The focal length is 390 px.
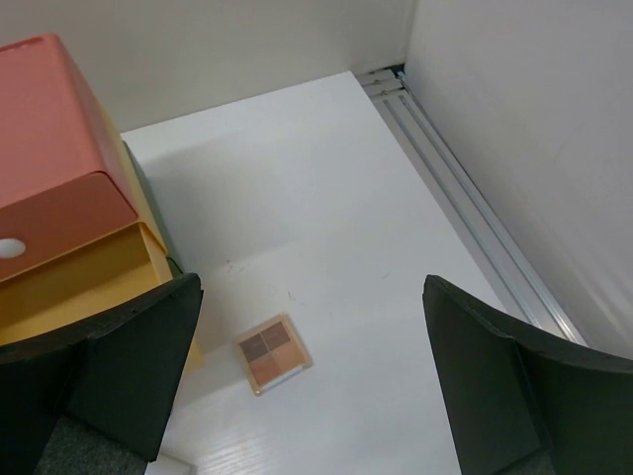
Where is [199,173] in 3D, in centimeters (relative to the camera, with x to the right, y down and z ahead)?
(-18.4, -8.9, 56.7)

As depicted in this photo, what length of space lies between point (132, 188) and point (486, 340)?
0.366 metres

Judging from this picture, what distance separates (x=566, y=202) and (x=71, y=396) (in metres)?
0.510

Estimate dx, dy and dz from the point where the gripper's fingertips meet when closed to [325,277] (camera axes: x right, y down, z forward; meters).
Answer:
(0.007, 0.034, 0.333)

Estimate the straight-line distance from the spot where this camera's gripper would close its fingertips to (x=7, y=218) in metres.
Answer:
0.265

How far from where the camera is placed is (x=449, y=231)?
20.24 inches

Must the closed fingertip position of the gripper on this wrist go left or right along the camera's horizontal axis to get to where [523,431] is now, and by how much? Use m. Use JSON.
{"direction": "right", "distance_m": 0.044}

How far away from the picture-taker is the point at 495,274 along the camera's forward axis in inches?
19.34

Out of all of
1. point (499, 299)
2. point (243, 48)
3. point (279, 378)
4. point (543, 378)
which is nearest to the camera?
point (543, 378)

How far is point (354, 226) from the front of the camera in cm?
51.9

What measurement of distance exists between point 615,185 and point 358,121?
356 millimetres

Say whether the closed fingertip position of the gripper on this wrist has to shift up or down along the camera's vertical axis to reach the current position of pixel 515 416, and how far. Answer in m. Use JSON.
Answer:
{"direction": "down", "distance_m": 0.017}

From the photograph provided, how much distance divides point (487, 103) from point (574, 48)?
0.492ft

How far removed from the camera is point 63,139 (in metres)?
0.306

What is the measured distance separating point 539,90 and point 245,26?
393 millimetres

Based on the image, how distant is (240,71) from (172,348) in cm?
56.2

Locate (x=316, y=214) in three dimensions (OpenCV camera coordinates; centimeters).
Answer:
(-1.3, -2.8, 52.9)

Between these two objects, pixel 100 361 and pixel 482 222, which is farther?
pixel 482 222

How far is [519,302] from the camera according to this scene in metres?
0.471

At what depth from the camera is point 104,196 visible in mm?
311

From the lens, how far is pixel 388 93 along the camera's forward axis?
0.675 meters

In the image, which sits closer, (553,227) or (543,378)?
(543,378)

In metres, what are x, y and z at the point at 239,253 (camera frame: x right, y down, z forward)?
(-0.110, 0.025, 0.500)

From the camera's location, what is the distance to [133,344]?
0.324 feet

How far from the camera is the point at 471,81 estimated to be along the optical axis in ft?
1.788

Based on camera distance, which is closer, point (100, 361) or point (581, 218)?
point (100, 361)

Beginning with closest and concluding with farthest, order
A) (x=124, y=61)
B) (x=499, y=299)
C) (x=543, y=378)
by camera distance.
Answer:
1. (x=543, y=378)
2. (x=499, y=299)
3. (x=124, y=61)
